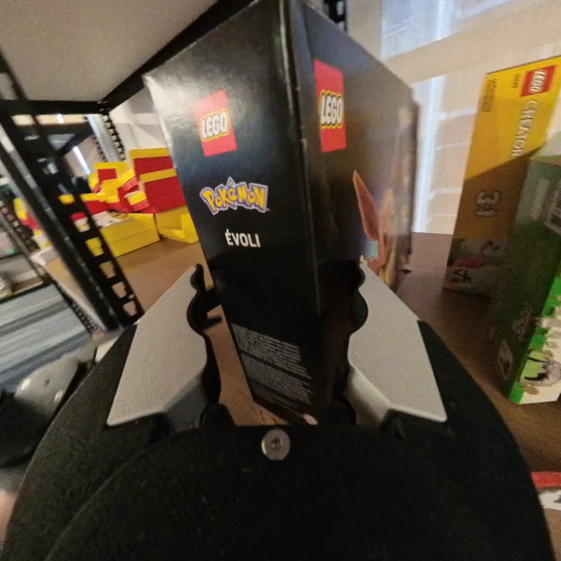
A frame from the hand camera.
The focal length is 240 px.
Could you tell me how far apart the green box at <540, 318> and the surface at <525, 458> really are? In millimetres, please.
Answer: Estimated: 104 millimetres.
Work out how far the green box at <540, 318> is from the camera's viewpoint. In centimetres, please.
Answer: The green box at <540, 318> sits about 17.2 centimetres away.
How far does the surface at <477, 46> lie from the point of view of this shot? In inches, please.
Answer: 16.0 inches from the camera.
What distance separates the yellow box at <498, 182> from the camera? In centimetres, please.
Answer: The depth is 26.9 centimetres.
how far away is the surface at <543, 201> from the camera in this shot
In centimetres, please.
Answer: It's 17.6 centimetres away.
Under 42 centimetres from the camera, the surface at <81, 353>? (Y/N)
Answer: Y.
